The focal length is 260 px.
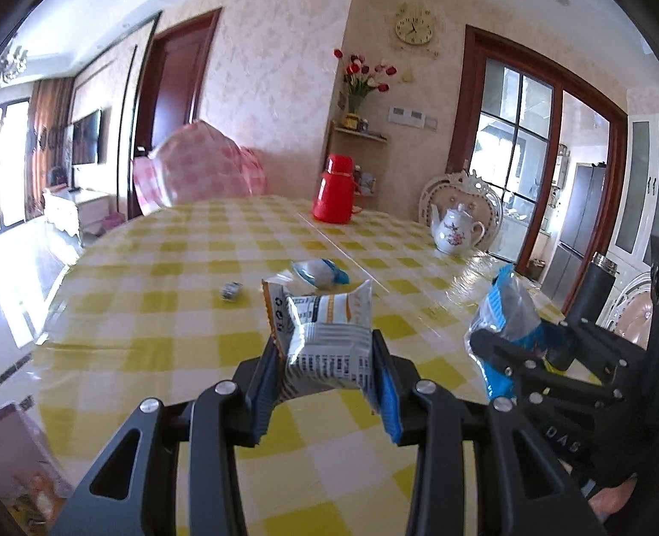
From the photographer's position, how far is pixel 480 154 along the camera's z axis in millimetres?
1543

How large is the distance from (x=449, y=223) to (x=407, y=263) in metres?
0.256

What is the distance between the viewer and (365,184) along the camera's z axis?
1591 mm

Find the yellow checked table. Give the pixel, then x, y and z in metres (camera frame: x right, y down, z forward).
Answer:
[179,300], at (-0.225, 0.047, 0.348)

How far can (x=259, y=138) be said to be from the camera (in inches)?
57.43

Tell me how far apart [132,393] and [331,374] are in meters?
0.236

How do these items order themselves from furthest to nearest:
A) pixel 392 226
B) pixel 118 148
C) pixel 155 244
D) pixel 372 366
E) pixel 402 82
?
pixel 118 148 > pixel 402 82 > pixel 392 226 > pixel 155 244 > pixel 372 366

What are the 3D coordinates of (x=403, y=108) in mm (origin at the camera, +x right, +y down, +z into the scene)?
(482, -1039, 1445)

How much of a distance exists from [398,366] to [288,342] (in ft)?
0.144

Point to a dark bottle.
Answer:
[593,283]

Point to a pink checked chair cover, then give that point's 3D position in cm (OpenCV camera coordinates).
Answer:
(200, 172), at (-65.7, -49.3, 117.4)

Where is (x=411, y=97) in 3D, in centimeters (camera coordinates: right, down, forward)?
(53.3, -111.3, 140.0)

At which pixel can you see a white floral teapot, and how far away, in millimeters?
(454,234), 771 millimeters

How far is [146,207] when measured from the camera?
105.5 cm

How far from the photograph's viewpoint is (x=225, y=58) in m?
1.302

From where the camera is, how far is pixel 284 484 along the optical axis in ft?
0.507

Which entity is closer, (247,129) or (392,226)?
(392,226)

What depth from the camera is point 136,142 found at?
71.35 inches

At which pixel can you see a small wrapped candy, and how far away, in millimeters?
(231,290), 379 millimeters

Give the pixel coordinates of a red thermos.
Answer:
(335, 189)

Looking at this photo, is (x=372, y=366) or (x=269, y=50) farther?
(x=269, y=50)

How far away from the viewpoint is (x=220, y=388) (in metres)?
0.072

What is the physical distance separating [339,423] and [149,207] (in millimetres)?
1303
